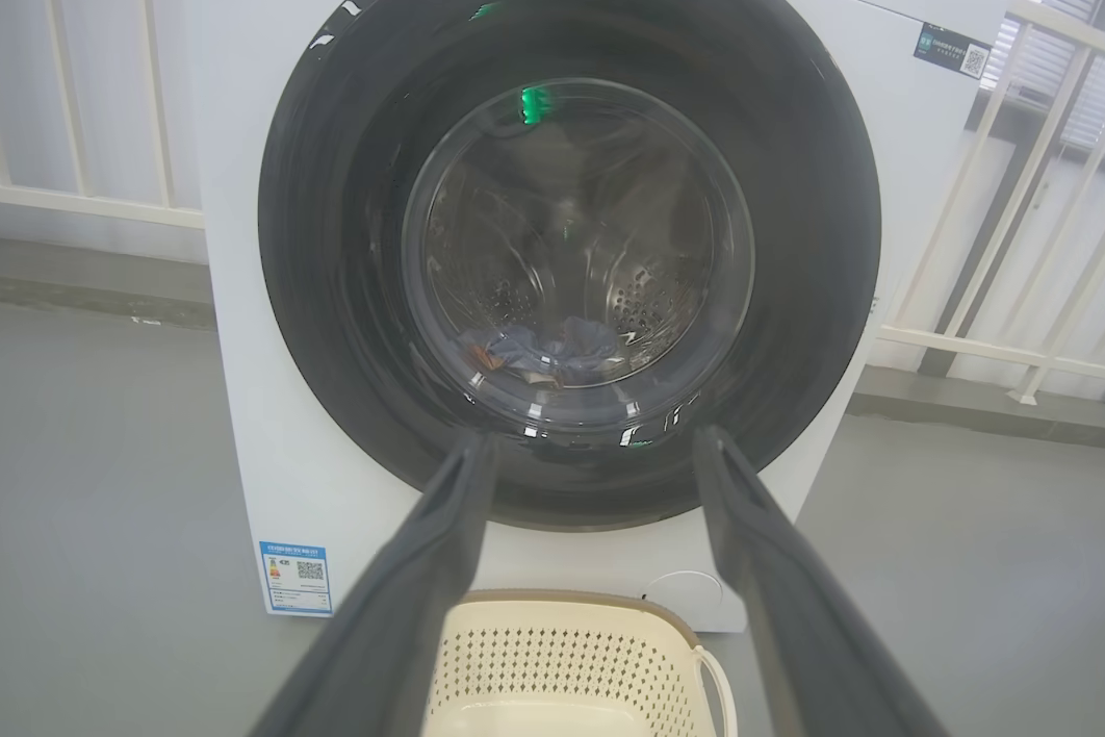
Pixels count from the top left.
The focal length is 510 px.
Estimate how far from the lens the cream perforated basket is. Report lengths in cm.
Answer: 56.1 centimeters
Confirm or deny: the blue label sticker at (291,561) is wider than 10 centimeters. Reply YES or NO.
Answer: NO
